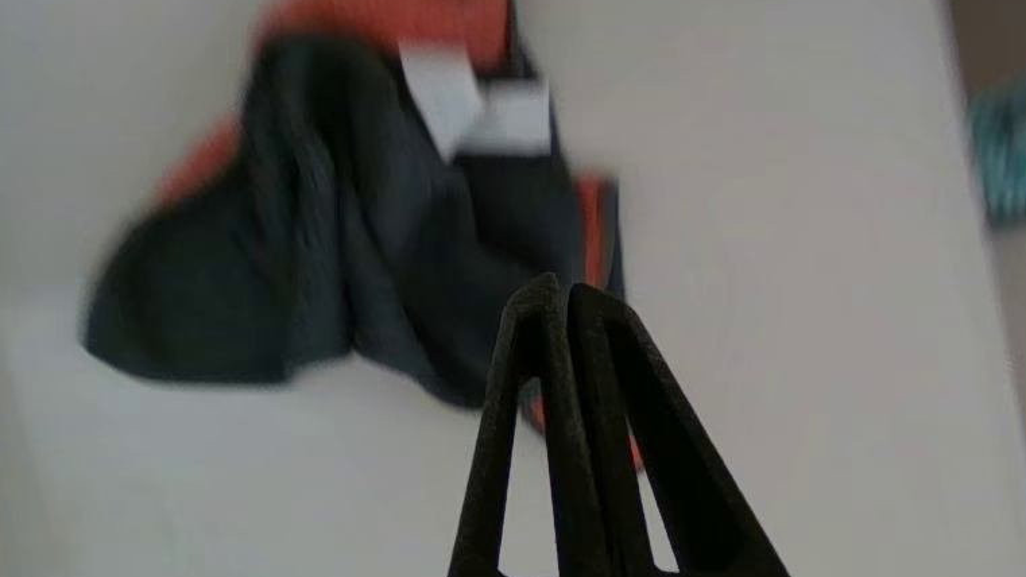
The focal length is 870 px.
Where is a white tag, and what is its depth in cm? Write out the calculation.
Location: (437, 64)
Edges: (428, 46), (463, 138)
Span in pixels = sqrt((463 - 428)^2 + (138 - 46)^2) = 98 px
Actual span: about 3.1 cm
Distance = focal length * actual span / span in pixels = 870 * 3.1 / 98 = 27.5 cm
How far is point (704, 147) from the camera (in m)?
0.310
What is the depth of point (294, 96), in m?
0.262
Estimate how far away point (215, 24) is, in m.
0.296
